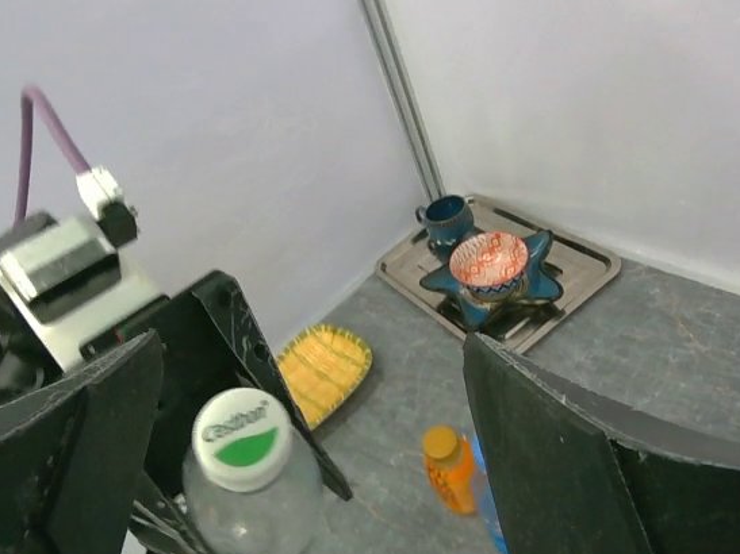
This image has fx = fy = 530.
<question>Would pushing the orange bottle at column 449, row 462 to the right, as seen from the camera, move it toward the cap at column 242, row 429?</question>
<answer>no</answer>
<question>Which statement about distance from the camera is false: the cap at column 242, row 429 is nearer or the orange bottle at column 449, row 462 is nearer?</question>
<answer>the orange bottle is nearer</answer>
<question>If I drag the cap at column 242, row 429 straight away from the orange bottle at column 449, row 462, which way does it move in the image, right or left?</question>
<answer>left</answer>
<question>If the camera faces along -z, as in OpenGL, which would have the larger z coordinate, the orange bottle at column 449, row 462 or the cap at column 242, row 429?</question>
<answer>the cap</answer>
